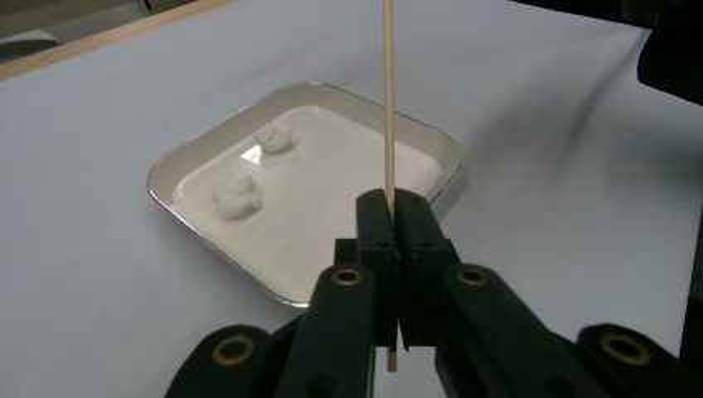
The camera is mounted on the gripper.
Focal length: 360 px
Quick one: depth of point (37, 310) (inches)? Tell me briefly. In this image, the depth of point (37, 310) is roughly 6.8 in.
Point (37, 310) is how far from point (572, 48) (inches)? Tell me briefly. Point (572, 48) and point (37, 310) sit about 18.3 in from each other.
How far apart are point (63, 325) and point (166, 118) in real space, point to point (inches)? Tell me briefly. Going straight from point (63, 325) to point (166, 118) covers 6.6 in.
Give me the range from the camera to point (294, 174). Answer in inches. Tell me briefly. Point (294, 174) sits 9.2 in from the camera.
